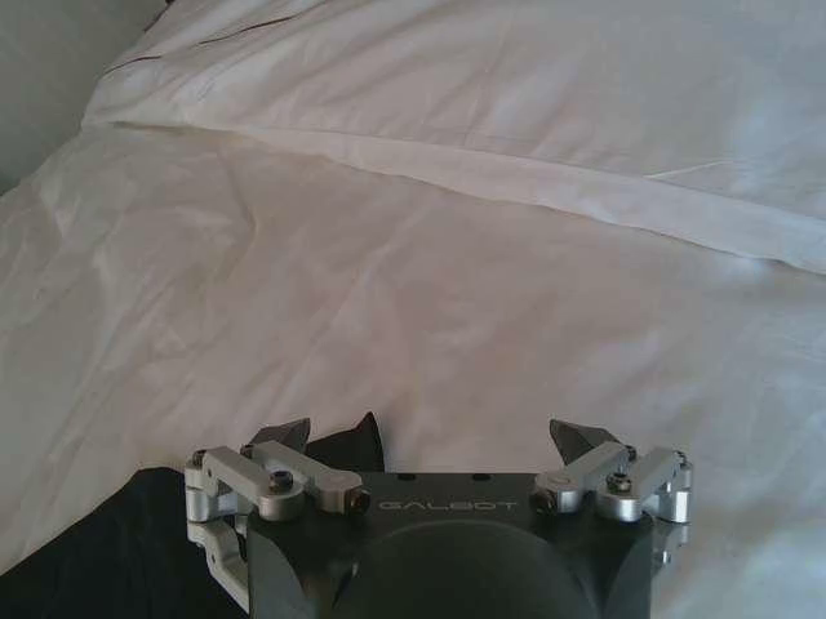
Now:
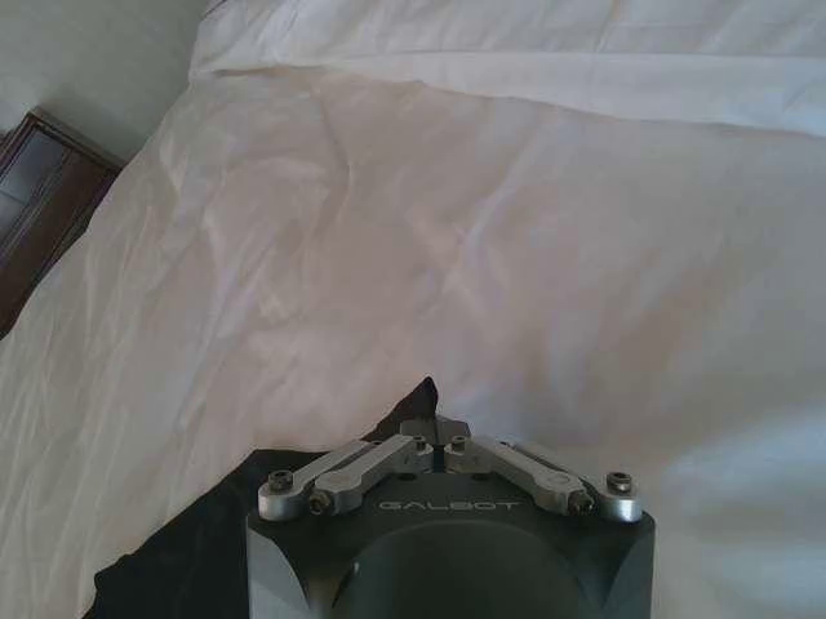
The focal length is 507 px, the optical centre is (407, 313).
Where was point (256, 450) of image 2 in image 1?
[141, 470]
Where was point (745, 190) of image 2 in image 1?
[558, 252]
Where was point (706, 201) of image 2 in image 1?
[534, 259]
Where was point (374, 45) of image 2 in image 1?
[287, 121]
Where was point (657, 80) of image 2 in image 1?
[503, 173]
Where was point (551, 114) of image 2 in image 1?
[430, 191]
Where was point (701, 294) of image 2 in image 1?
[529, 322]
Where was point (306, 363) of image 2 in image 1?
[202, 389]
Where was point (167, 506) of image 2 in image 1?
[26, 541]
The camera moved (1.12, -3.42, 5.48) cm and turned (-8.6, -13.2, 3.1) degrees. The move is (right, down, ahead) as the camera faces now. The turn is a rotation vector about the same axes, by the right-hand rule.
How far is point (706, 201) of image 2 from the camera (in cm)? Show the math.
In image 1: (534, 259)
Lens distortion: small
Without the rotation = (534, 259) rotated by (8.6, 13.2, -3.1) degrees = (669, 160)
Parallax in y = 160 − 201 = -41 px
Pixels from centre = 160 − 313 = -153 px
Depth = (focal length × move down − pixels from centre × move ahead) / parallax = (507 × (-3.42) − (-153) × 5.48) / (-41) = (-1733.94 − (-838.44)) / (-41) = -895.5 / (-41) = 21.8 cm
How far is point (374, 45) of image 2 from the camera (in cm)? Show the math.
In image 1: (287, 121)
Lens distortion: small
Without the rotation = (287, 121) rotated by (8.6, 13.2, -3.1) degrees = (389, 40)
Parallax in x = 389 − 374 = 15 px
Pixels from centre = 389 − 407 = -18 px
Depth = (focal length × move right − pixels from centre × move ahead) / parallax = (507 × 1.12 − (-18) × 5.48) / 15 = (567.84 − (-98.64)) / 15 = 666.48 / 15 = 44.4 cm
